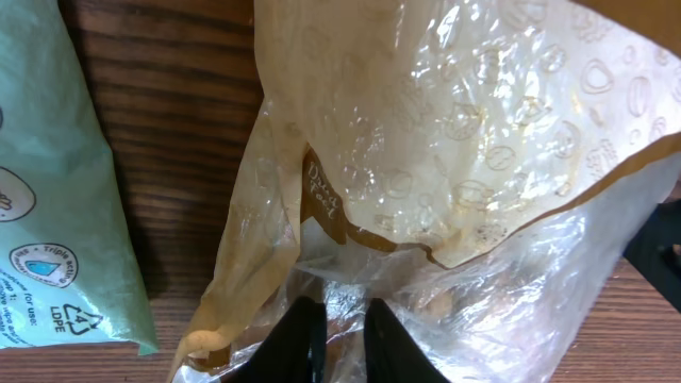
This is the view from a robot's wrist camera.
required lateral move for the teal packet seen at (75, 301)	left
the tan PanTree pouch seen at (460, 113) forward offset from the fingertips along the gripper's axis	2.0 centimeters
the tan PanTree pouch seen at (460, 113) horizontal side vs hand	right
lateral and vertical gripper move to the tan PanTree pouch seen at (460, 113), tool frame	right: 3.2 centimeters; up: 5.1 centimeters
